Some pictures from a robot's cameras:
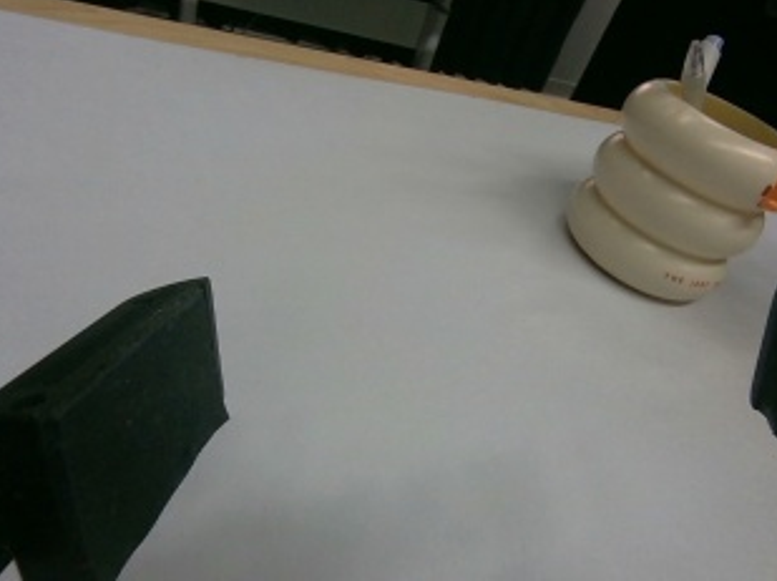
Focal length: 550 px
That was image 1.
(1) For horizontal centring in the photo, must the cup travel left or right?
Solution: Left
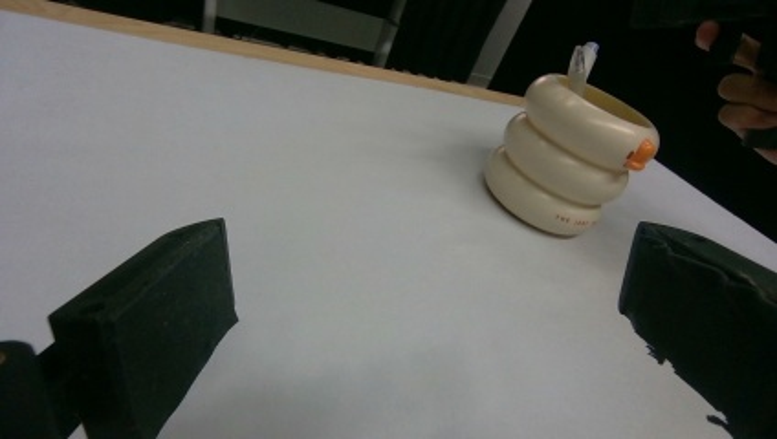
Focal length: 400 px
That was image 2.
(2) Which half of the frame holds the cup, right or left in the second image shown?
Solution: Right
